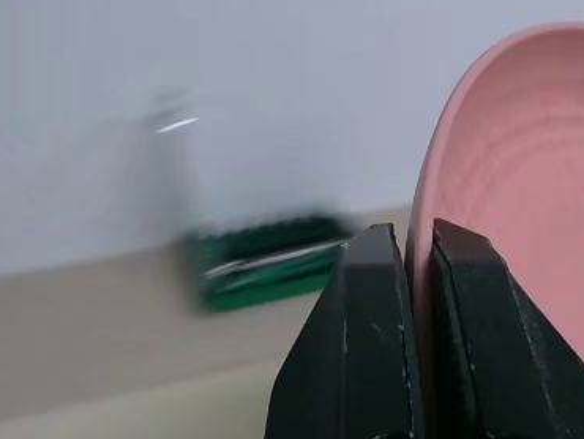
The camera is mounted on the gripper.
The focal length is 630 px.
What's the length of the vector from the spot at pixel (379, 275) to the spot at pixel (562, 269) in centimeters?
Roughly 8.4 cm.

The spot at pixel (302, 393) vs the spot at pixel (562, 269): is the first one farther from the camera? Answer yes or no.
No.

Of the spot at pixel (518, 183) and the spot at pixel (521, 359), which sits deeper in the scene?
The spot at pixel (518, 183).

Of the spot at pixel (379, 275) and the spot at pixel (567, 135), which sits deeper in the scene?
The spot at pixel (567, 135).

